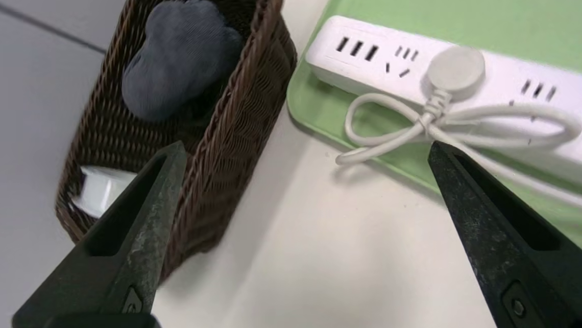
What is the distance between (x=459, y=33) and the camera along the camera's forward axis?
24.8cm

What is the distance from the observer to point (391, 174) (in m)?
0.265

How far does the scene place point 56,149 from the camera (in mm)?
350

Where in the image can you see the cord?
(365,154)

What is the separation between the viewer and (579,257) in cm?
7.3

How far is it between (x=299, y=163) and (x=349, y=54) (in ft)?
0.352

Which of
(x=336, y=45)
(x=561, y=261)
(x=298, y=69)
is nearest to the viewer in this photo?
(x=561, y=261)

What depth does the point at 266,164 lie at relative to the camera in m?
0.336

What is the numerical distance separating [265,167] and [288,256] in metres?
0.090

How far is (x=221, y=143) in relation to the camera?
0.798ft

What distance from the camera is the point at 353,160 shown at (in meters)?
0.254

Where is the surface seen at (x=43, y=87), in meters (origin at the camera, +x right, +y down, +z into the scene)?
(-0.244, -0.075, 0.315)

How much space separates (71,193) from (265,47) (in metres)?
0.268

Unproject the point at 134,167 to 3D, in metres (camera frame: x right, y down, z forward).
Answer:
(-0.191, 0.005, 0.395)

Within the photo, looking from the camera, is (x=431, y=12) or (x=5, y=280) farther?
(x=5, y=280)

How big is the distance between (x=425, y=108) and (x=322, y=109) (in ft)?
0.334

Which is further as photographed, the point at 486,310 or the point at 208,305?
the point at 208,305

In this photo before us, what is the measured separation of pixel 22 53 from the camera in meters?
0.291

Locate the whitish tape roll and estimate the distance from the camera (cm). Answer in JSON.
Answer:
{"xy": [101, 190], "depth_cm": 33.3}
